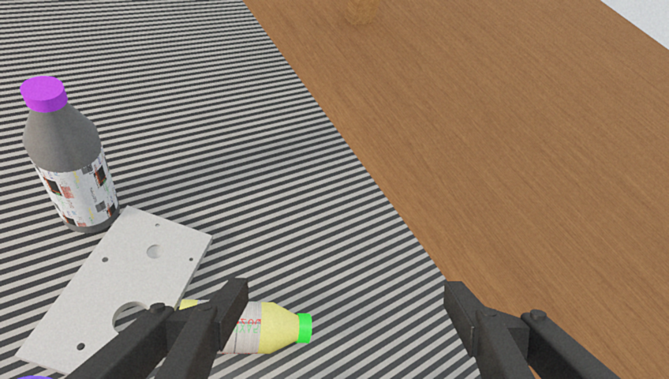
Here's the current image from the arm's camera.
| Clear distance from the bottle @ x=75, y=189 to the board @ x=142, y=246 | 7 mm |
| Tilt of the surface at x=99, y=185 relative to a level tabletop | 90° |
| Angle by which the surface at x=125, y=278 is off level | 0° |
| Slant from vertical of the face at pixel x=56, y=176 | 0° |
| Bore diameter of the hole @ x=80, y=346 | 7 mm |
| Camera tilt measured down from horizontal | 51° |
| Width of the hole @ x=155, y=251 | 18 mm |
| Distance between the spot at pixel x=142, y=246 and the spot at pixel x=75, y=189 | 93 mm |
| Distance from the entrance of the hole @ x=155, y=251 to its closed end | 5 mm |
